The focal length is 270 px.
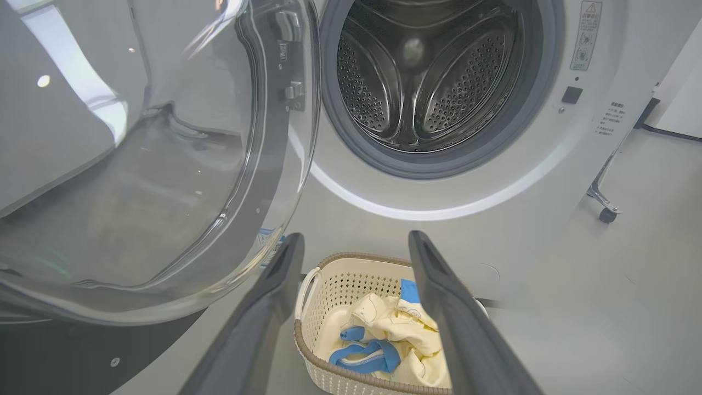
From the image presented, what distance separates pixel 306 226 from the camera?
484mm

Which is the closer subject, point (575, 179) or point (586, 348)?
point (575, 179)

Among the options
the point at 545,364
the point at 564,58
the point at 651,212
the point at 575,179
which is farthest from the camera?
the point at 651,212

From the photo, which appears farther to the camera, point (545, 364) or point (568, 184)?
point (545, 364)

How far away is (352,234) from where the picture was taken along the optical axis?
482mm

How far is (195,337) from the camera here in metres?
0.461

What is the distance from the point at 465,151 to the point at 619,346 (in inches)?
20.97

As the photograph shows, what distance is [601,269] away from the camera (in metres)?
0.682

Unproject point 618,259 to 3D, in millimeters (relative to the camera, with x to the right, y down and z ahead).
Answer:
(747, 190, 717)

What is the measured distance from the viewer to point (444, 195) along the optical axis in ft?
1.436

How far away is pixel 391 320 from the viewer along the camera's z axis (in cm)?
39.3

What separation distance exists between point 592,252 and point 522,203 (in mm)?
544

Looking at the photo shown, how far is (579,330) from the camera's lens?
1.741 feet

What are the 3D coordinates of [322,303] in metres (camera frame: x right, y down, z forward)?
(-0.048, 0.195, 0.468)

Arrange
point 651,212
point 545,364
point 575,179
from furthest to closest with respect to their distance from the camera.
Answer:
point 651,212 > point 545,364 > point 575,179

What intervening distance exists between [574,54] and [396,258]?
1.262ft

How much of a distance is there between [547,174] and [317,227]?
368 millimetres

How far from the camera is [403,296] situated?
1.366 ft

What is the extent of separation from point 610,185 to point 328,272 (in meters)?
1.313

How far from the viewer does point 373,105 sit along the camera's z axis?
1.936 feet

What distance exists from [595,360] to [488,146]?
1.563 feet

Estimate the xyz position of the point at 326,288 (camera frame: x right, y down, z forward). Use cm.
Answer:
(-4.2, 17.3, 47.5)

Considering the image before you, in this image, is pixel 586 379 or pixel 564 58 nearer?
pixel 564 58
